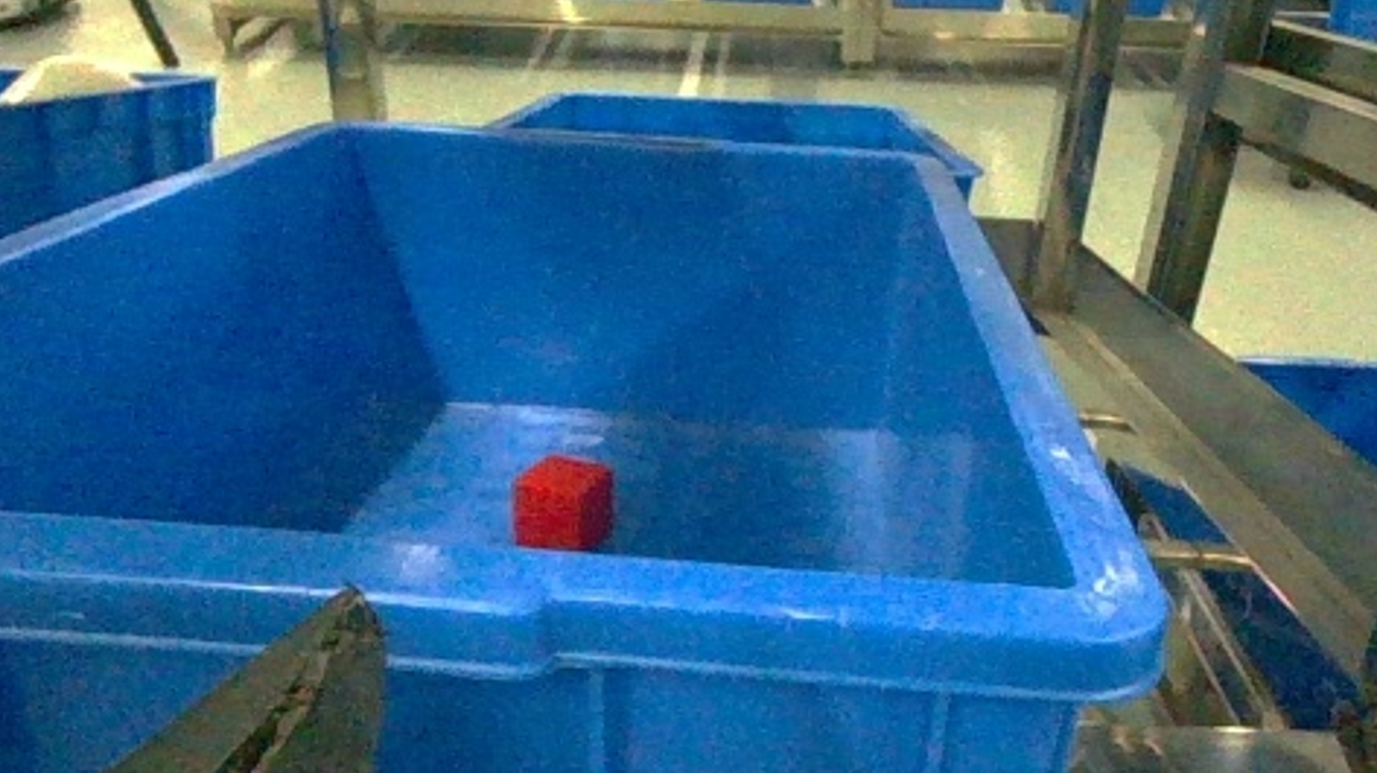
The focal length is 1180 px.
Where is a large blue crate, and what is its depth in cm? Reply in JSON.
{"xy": [759, 736], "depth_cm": 22.6}
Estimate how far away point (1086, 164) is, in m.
1.035
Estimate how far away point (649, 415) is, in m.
0.709
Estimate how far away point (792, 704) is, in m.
0.222
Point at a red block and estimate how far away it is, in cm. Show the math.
Pixel: (567, 494)
Edges: (514, 503), (611, 503)
Apparent size = 611 - 514 = 97 px
Real size ≈ 4.5 cm
Distance from the camera = focal length * real size / apparent size = 1180 * 4.5 / 97 = 54.7 cm
